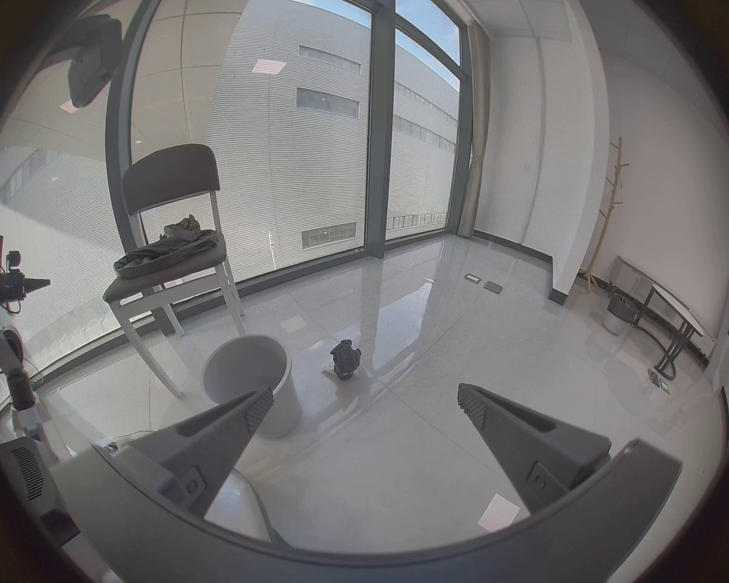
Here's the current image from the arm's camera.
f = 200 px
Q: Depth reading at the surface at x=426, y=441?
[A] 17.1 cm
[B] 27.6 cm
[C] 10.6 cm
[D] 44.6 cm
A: D
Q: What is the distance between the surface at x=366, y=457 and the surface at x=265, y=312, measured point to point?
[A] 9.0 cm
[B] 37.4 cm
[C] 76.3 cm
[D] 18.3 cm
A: C
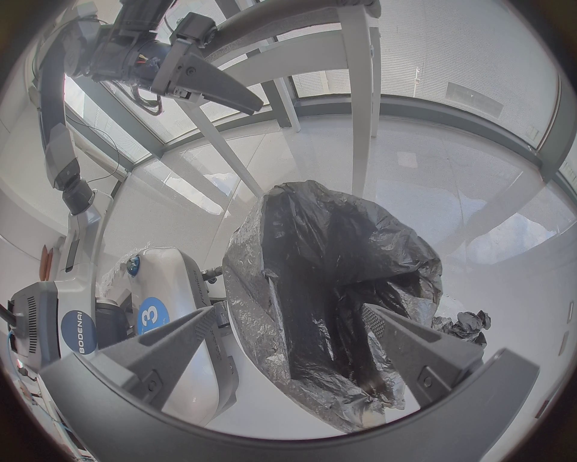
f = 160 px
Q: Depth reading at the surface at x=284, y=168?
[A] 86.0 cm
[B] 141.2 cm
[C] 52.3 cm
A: C
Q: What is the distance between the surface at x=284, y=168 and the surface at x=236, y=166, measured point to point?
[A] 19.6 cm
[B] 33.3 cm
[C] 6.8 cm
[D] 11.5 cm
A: A
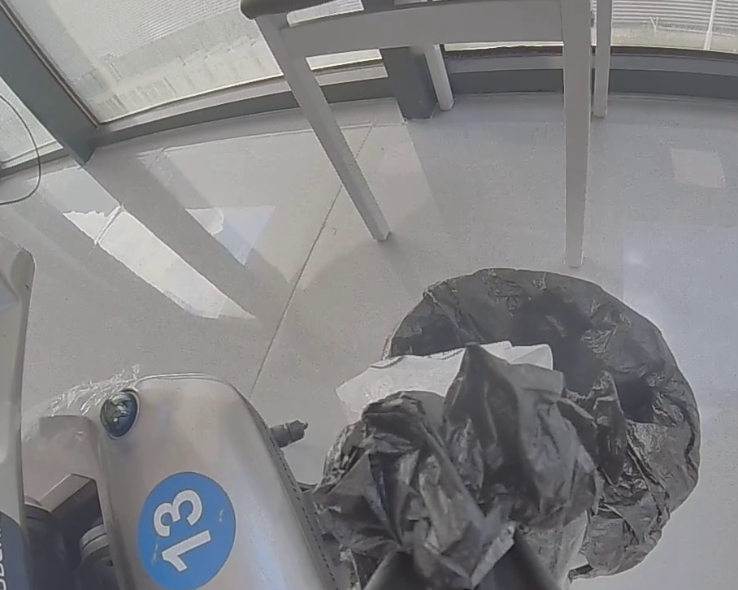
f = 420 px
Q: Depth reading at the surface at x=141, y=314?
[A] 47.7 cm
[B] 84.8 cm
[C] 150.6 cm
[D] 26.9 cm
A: B
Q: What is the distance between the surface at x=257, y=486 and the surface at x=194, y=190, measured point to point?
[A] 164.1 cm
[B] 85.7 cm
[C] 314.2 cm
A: B
